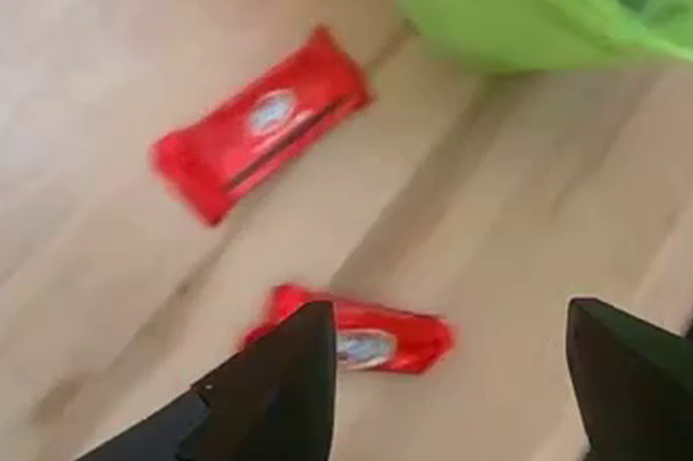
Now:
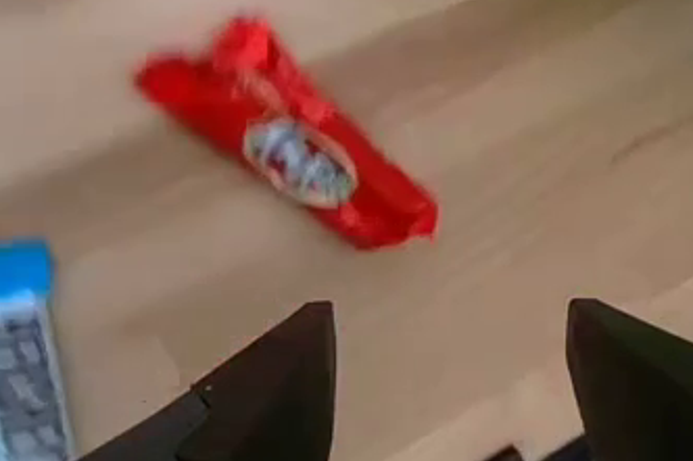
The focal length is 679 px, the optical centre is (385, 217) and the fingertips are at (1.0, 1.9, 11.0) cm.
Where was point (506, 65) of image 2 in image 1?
[446, 210]
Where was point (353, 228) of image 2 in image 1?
[407, 364]
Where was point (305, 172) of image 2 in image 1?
[362, 351]
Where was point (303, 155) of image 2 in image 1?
[356, 344]
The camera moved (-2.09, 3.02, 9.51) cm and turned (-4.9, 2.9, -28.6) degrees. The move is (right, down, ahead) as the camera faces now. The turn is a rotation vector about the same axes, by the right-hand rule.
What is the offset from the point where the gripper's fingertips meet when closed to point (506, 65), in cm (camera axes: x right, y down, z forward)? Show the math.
In image 1: (446, 210)
Lens distortion: small
With the camera's turn undone = (446, 210) rotated by (4.9, -2.9, 28.6) degrees = (423, 176)
Shift in y = 176 − 65 = 111 px
Pixels from centre = 176 − 217 = -41 px
Depth = (focal length × move down − pixels from centre × move ahead) / shift = (679 × 3.02 − (-41) × 9.51) / 111 = (2050.58 − (-389.91)) / 111 = 2440.49 / 111 = 22.0 cm
Right of the camera = (x − centre x) × depth / focal length = (506 − 385) × 22.0 / 679 = 3.9 cm
Down from the camera = (y − centre y) × depth / focal length = (65 − 217) × 22.0 / 679 = -4.9 cm
From the fingertips = (right, down, depth) − fingertips = (3.9, -4.9, 22.0) − (1.0, 1.9, 11.0) = (2.9, -6.8, 11.0) cm
Between the fingers? no
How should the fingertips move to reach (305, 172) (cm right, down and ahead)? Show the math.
In image 1: (362, 351)
Lens distortion: small
With the camera's turn undone = (362, 351) rotated by (4.9, -2.9, 28.6) degrees = (282, 259)
Shift in y = 259 − 172 = 87 px
Pixels from centre = 259 − 217 = 42 px
Depth = (focal length × move down − pixels from centre × move ahead) / shift = (679 × 3.02 − 42 × 9.51) / 87 = (2050.58 − 399.42) / 87 = 1651.16 / 87 = 19.0 cm
Right of the camera = (x − centre x) × depth / focal length = (305 − 385) × 19.0 / 679 = -2.2 cm
Down from the camera = (y − centre y) × depth / focal length = (172 − 217) × 19.0 / 679 = -1.3 cm
From the fingertips = (right, down, depth) − fingertips = (-2.2, -1.3, 19.0) − (1.0, 1.9, 11.0) = (-3.2, -3.2, 8.0) cm
Between the fingers? no
